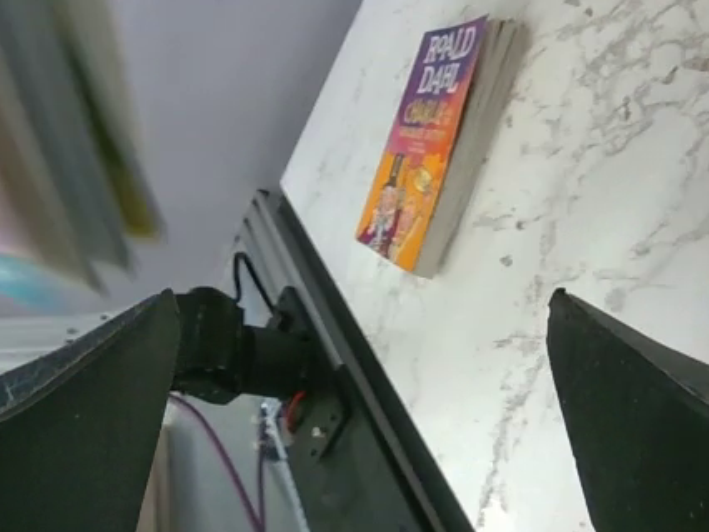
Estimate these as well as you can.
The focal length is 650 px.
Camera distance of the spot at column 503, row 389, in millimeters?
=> 412 millimeters.
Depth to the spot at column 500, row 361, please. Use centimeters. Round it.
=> 42 centimeters.
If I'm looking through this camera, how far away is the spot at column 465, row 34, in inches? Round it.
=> 19 inches.
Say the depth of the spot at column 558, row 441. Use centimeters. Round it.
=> 37 centimeters.
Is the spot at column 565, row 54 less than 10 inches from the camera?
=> No.
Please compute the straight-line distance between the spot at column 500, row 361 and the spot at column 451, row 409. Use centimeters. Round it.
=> 5 centimeters.
